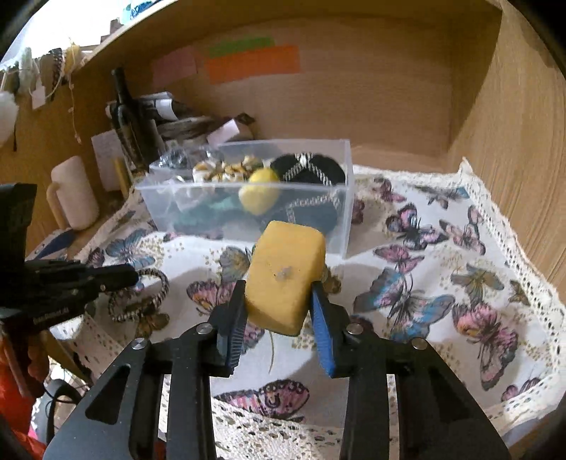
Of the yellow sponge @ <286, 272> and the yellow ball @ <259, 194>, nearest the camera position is the yellow sponge.
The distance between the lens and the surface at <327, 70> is 12.9 inches.
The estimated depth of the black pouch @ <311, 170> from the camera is 8.5 inches.
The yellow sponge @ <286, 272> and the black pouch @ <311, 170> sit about 5.4 inches from each other.
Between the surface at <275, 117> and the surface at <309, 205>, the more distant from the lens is the surface at <275, 117>.
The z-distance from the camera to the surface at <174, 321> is 6.3 inches.
